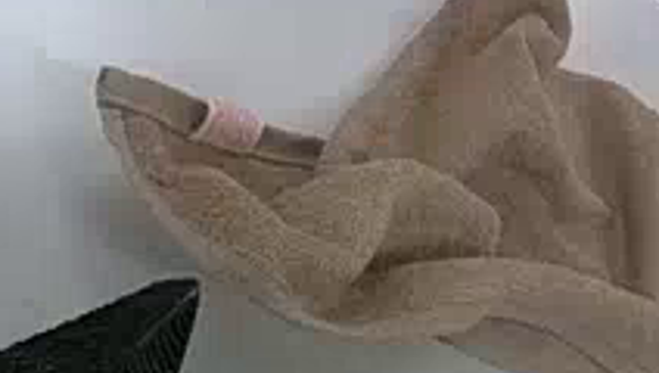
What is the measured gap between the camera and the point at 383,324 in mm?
256

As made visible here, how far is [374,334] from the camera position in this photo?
10.00 inches

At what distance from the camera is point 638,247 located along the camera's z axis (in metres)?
0.36

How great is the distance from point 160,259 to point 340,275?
0.07 m

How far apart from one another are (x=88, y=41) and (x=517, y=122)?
19.9cm

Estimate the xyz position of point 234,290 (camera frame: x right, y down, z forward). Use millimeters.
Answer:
(-35, 40, 281)

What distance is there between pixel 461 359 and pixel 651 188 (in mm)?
162

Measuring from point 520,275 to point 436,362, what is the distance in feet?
0.18

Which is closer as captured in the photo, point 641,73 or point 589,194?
point 589,194

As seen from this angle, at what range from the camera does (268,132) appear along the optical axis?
0.30 metres

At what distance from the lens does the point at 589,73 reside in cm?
46.0

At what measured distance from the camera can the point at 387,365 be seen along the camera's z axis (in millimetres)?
295

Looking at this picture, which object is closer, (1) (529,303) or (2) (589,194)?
(1) (529,303)

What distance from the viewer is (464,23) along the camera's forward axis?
0.35 meters

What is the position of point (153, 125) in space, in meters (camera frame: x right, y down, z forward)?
(-0.062, -0.023, 0.261)

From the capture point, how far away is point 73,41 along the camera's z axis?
29.2 centimetres

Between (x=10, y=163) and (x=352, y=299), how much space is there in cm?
13.1

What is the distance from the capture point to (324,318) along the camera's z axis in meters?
0.25

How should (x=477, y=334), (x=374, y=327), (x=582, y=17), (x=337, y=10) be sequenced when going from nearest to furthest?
(x=374, y=327)
(x=477, y=334)
(x=337, y=10)
(x=582, y=17)

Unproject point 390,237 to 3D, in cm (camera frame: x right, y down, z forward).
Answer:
(2.6, 2.1, 27.9)

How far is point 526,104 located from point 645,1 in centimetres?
32.0

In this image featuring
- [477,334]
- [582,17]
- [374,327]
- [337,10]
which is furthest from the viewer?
[582,17]
